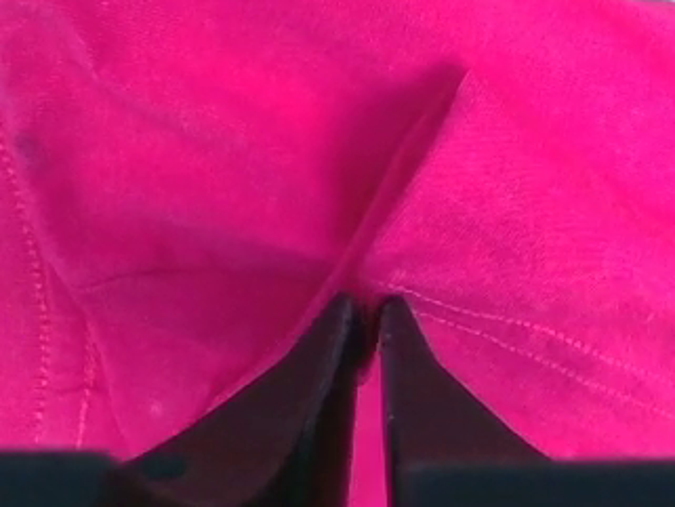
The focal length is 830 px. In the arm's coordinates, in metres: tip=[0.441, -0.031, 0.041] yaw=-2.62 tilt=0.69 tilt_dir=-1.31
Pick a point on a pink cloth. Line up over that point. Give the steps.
Pink cloth: at (564, 203)
Spot straight below the gripper: (347, 277)
Error right in the picture: about 0.037 m
Error up in the picture: about 0.019 m
Picture right, in the arm's axes = (cos(yaw), sin(yaw)) = (cos(-2.62), sin(-2.62)) = (-0.867, -0.498)
Picture up, in the arm's axes = (-sin(yaw), cos(yaw)) = (0.498, -0.867)
Move = error right * picture right + error up * picture up = 0.037 * (-0.867, -0.498) + 0.019 * (0.498, -0.867) = (-0.023, -0.035) m
Goal = tip + move = (0.441, -0.031) + (-0.023, -0.035) = (0.418, -0.066) m
Distance to move = sqrt((-0.023)^2 + (-0.035)^2) = 0.042 m
Already lined up (within 0.02 m)? 0.042 >= 0.02, so no
